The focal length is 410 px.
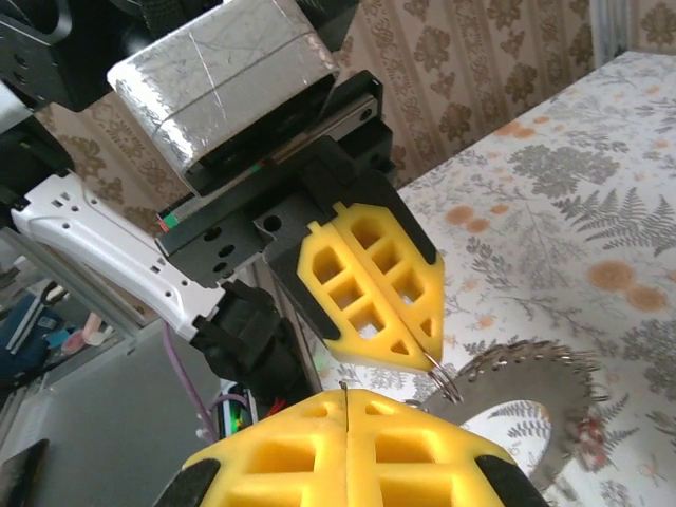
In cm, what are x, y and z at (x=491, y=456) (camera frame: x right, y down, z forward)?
(2.3, 3.1, 6.2)

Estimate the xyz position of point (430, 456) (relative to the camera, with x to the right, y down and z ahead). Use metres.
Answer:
(0.015, 0.035, 0.070)

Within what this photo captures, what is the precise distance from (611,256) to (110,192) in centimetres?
68.9

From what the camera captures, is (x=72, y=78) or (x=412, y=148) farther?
(x=412, y=148)

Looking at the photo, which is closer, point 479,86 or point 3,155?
point 3,155

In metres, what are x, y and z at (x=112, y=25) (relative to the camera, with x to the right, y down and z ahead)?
(-0.104, -0.104, 0.186)

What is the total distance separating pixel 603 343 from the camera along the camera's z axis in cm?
36.9

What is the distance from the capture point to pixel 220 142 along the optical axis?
8.5 cm

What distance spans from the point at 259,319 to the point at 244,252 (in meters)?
0.270

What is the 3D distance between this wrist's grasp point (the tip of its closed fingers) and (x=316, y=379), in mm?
413

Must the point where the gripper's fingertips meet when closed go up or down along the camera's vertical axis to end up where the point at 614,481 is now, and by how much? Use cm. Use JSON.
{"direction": "down", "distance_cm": 13.0}

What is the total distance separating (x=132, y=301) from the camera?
746 mm

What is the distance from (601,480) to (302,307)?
30.2cm

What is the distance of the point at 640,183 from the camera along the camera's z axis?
483 millimetres

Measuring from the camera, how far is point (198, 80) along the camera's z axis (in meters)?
0.081

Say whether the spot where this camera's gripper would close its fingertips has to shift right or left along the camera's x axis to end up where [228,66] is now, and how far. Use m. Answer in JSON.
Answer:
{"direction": "left", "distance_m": 0.024}

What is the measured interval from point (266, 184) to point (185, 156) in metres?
0.057

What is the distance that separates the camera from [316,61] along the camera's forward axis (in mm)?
88

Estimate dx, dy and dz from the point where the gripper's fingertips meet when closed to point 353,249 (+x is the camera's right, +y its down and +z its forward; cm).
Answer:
(0.3, -3.7, 4.6)

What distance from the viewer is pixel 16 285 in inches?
33.37

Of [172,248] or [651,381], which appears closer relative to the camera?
[172,248]

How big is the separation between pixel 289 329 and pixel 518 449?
311 millimetres

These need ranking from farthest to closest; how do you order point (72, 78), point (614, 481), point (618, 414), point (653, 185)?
1. point (653, 185)
2. point (618, 414)
3. point (614, 481)
4. point (72, 78)

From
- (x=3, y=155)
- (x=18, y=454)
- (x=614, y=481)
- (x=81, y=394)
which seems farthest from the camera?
(x=81, y=394)

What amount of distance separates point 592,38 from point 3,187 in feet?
3.038

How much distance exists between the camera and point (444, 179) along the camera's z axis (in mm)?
672

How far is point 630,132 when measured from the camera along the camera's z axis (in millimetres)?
555
